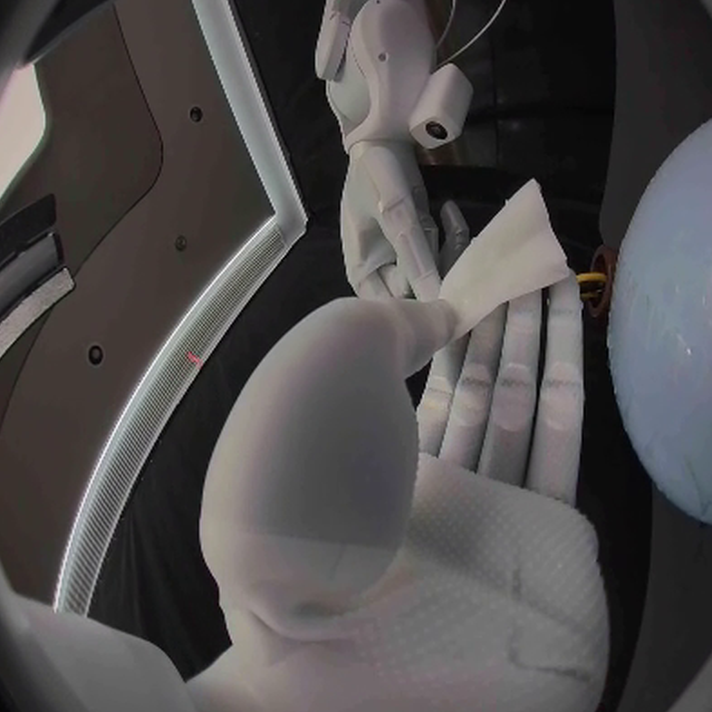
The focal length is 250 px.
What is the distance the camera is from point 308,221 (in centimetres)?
159.5

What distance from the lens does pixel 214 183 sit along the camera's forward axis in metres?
1.127

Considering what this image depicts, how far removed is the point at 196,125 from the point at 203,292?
765 mm

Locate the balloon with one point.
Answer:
(707, 319)

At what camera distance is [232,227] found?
1257mm

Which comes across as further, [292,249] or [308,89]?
[292,249]

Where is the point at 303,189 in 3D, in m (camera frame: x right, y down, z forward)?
(-0.375, -0.898, 1.502)

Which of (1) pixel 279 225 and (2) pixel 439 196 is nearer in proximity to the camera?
(2) pixel 439 196

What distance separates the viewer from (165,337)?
3.608 ft

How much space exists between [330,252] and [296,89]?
2.620 ft

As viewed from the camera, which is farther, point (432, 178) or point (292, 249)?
point (292, 249)

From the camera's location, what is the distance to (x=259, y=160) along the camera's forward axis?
4.183 feet

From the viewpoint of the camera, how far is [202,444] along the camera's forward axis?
953 mm

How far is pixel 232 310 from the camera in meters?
1.329

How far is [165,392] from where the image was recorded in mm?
1113

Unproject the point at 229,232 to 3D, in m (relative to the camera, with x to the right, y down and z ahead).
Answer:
(-0.744, -0.554, 1.250)

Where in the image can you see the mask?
(509,256)

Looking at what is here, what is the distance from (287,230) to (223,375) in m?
0.844

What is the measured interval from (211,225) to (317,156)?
688mm
